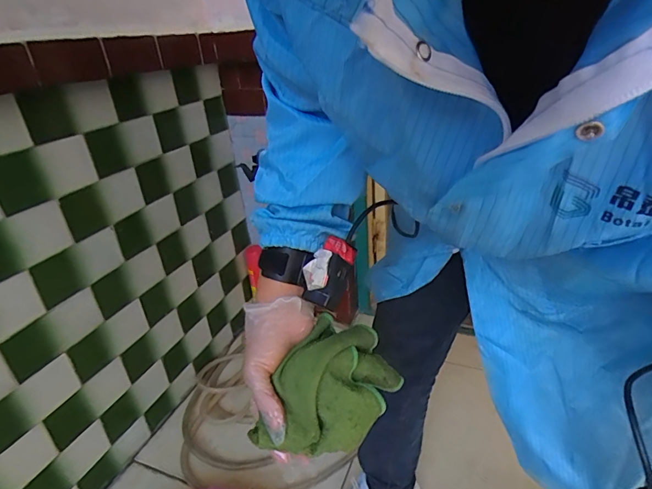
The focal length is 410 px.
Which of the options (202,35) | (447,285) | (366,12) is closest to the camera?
(366,12)

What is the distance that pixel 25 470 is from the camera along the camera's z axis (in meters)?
0.818

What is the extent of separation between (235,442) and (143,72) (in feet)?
3.203

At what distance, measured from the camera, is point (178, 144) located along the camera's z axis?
115.3cm

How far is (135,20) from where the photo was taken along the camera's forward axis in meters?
0.979

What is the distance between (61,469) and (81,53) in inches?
34.17

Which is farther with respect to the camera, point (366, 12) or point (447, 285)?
point (447, 285)

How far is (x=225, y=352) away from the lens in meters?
1.303

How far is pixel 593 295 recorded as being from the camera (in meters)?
0.426

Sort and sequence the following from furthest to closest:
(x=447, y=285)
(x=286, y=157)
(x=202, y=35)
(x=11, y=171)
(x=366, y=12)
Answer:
(x=202, y=35) → (x=11, y=171) → (x=447, y=285) → (x=286, y=157) → (x=366, y=12)

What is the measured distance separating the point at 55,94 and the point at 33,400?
606 mm

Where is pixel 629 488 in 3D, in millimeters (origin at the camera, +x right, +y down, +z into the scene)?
(332, 266, 451)

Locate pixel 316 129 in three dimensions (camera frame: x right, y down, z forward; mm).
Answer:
(-8, -108, 386)

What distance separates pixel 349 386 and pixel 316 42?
29.6 cm

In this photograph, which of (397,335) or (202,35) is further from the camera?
(202,35)

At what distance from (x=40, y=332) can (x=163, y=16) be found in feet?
2.695

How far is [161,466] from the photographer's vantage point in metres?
1.112

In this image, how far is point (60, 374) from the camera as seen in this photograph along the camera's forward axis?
2.820ft

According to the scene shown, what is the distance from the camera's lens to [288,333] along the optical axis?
41.0cm

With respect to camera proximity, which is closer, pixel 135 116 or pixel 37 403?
pixel 37 403

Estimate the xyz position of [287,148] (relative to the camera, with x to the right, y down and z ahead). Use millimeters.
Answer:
(-37, -92, 395)

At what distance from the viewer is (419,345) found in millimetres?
646

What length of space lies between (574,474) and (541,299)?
0.217 meters
